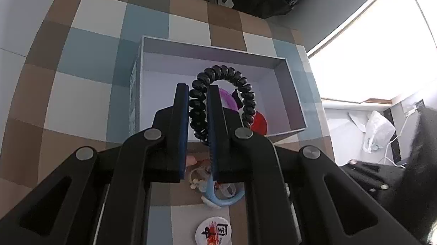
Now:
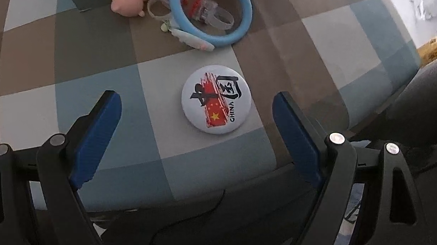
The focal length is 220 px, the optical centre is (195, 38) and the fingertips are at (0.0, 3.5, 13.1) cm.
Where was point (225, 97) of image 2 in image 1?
[219, 235]
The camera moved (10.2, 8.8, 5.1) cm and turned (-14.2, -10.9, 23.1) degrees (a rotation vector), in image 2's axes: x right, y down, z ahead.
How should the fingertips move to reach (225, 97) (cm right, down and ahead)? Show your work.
In image 1: (219, 235)
Lens distortion: too large to triangulate
Estimated depth ≈ 12.4 cm
Right of the camera ≈ 1.8 cm
Down from the camera ≈ 3.5 cm
From the fingertips = (right, down, depth) − fingertips = (1.8, 3.5, 12.4) − (0.0, 3.5, 13.1) = (1.8, 0.0, -0.7) cm
Would the fingertips close on that exact spot? yes
